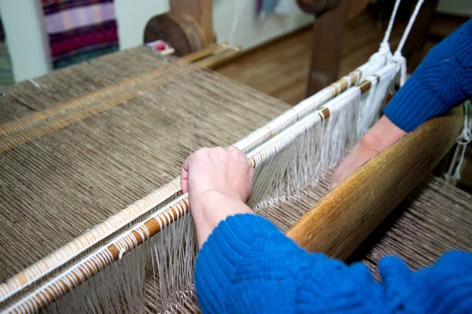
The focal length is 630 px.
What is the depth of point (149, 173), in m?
1.32
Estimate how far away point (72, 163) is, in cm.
132.7
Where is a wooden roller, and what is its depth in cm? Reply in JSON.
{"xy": [376, 189], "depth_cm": 110.5}
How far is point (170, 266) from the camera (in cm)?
110.6
